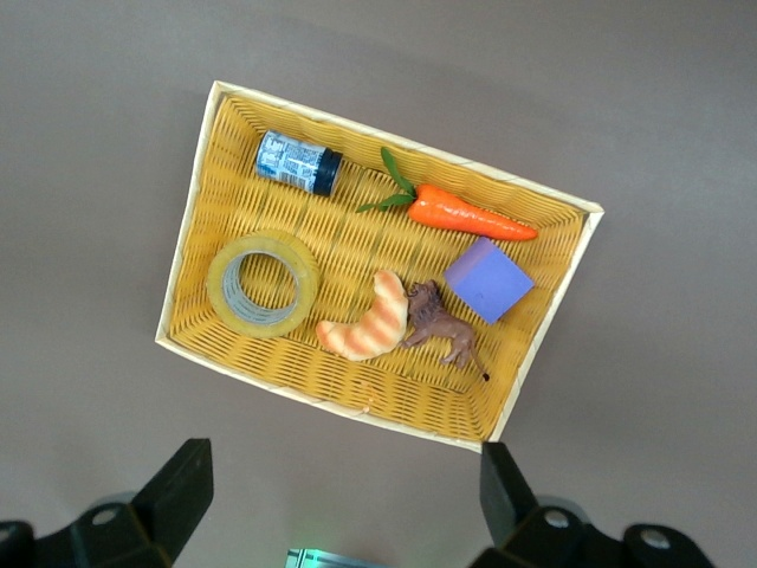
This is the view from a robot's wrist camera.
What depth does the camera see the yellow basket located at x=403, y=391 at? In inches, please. 21.1 in
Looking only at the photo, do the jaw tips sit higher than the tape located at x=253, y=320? no
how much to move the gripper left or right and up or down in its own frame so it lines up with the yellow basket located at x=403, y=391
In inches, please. right by 1.6 in, down by 4.2 in
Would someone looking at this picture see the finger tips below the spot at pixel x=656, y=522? no
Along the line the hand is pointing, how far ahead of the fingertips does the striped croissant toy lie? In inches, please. 13.3 in
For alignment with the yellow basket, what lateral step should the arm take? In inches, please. right by 1.6 in
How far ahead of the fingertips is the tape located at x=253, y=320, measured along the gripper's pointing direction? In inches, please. 13.2 in
